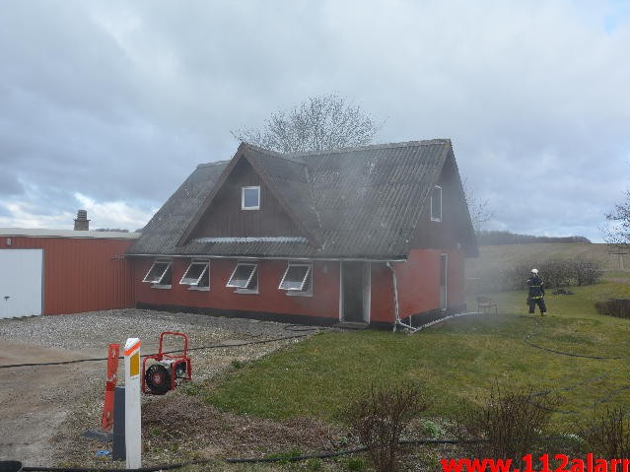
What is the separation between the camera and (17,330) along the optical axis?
16.3m

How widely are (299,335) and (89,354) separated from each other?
19.0ft

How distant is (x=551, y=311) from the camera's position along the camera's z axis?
2317 centimetres

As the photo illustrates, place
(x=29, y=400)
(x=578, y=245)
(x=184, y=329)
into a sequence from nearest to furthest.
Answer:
(x=29, y=400) < (x=184, y=329) < (x=578, y=245)

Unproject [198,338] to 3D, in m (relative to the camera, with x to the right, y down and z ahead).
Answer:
(-3.49, 3.08, 14.62)

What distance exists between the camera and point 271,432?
7.13 m

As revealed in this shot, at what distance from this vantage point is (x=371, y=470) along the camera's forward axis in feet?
19.6

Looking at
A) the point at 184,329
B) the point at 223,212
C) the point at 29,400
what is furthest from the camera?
the point at 223,212

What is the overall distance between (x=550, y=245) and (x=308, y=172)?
43.1m

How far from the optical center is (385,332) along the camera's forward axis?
603 inches

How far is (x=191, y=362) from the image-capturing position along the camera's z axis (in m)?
11.5

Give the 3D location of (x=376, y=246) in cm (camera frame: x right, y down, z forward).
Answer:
(196, 35, 1549)

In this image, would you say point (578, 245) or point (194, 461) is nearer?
point (194, 461)

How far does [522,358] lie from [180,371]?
8.23m

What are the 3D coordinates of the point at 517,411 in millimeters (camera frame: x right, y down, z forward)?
(2280, 1980, 5415)

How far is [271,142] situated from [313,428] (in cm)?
3469

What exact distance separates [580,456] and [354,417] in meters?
2.97

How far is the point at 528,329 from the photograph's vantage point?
16.1m

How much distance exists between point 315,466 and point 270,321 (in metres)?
11.9

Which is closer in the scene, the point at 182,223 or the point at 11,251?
the point at 11,251

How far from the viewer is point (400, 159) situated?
61.8ft

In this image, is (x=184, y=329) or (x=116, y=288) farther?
(x=116, y=288)

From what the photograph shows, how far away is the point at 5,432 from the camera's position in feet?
23.7
